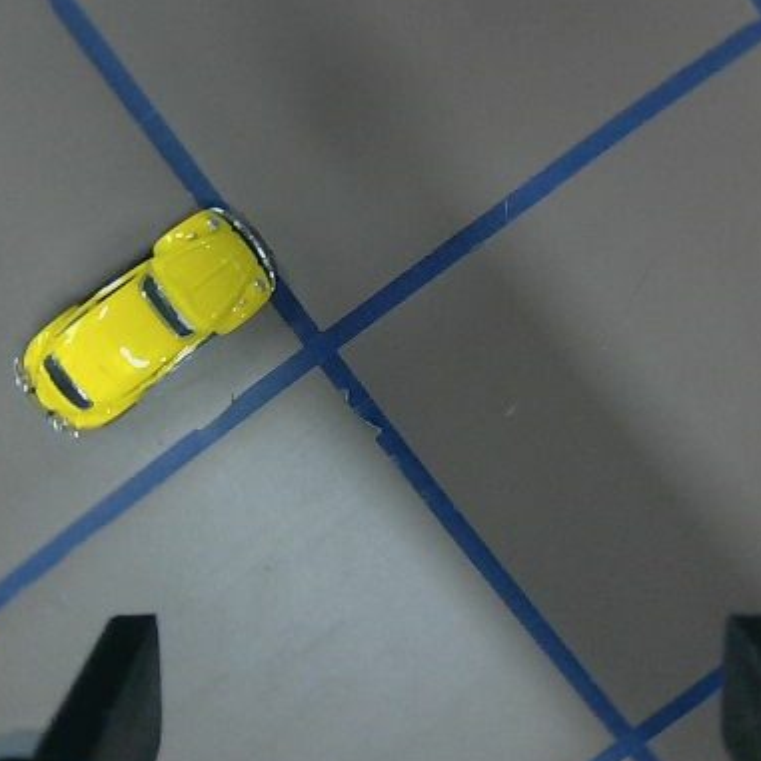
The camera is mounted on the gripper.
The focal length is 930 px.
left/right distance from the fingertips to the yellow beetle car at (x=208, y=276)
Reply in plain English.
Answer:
7.2 cm left to line up with the yellow beetle car.
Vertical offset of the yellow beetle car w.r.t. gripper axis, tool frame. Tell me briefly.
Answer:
About 4.7 cm up.
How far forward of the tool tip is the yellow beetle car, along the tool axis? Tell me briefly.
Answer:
19.5 cm.
